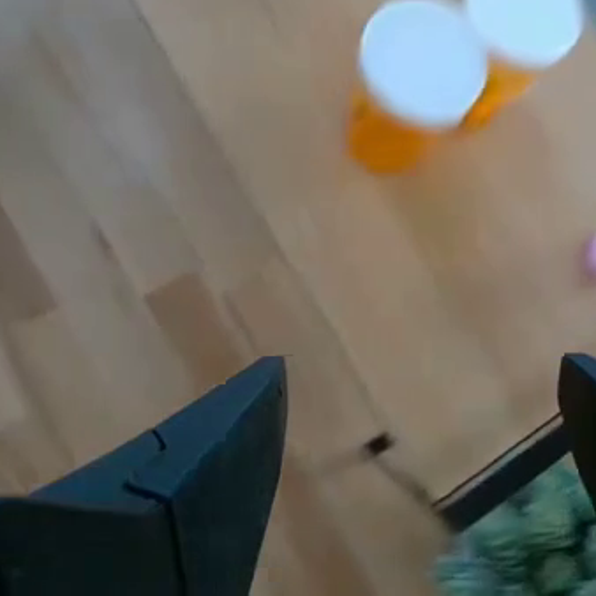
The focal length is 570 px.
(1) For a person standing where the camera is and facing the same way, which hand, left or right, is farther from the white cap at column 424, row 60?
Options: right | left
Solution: left
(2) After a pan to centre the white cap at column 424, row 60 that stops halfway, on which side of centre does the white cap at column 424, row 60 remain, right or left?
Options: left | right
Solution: right
